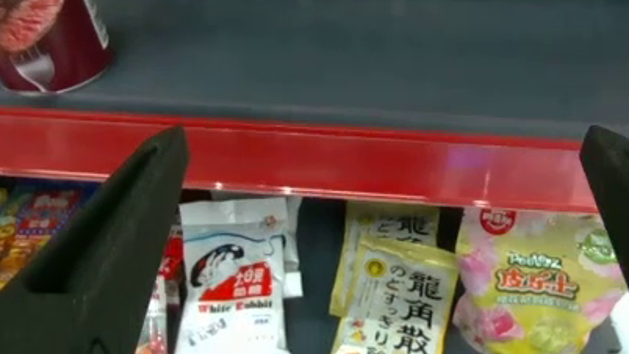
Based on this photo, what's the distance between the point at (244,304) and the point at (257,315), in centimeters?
distance from the point at (244,304) to the point at (257,315) is roughly 2.1 cm
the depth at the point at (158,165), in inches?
The point at (158,165) lies at roughly 4.3 in from the camera.
